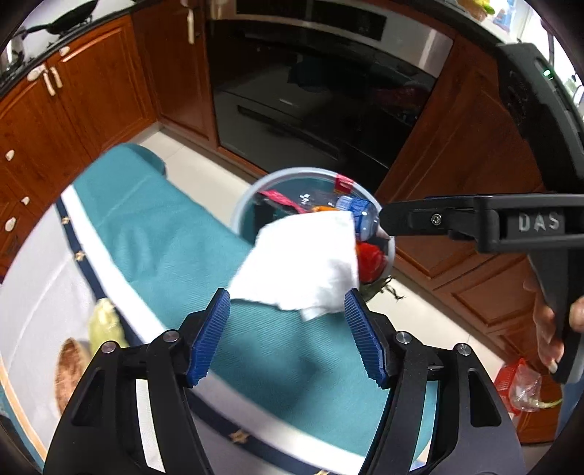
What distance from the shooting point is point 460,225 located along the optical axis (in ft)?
0.234

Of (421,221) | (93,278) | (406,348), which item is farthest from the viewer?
(93,278)

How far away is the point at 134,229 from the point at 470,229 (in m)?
0.289

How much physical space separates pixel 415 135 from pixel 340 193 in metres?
0.203

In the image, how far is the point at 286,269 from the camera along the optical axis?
0.191 meters

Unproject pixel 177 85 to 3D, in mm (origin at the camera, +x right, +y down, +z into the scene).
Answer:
(-416, -587, 648)

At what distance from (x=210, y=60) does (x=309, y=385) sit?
0.773 metres

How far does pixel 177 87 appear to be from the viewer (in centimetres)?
66.1

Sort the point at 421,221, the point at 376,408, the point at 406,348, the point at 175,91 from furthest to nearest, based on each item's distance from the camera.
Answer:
the point at 175,91 > the point at 376,408 > the point at 421,221 > the point at 406,348

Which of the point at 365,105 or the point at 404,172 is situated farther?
the point at 404,172

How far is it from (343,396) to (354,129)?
1.584 ft

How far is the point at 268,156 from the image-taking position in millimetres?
701

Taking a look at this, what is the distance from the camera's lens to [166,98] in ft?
2.483

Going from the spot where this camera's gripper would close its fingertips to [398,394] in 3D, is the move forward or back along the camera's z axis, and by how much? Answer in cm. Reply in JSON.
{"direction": "back", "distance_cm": 8.3}

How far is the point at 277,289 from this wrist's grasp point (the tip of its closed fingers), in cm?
5.7

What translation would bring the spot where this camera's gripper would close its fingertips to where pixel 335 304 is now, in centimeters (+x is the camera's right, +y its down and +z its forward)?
(4.4, 2.3, 5.5)

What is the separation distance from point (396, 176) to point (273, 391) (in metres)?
0.478

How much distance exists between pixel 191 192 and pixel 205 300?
0.758 meters

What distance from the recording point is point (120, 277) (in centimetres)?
19.0

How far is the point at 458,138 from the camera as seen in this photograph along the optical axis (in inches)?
11.51

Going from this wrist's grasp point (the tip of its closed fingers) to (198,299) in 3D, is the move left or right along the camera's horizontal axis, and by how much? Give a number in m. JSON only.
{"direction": "left", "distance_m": 0.081}

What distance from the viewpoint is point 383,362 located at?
0.214 feet

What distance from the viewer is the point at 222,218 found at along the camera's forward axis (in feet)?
2.616

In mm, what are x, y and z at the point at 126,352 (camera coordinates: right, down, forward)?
(-63, 46, 64)

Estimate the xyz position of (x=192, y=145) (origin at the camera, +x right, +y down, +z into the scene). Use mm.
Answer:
(-459, -455, 977)

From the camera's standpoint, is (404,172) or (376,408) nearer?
(376,408)

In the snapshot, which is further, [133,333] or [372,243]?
[372,243]
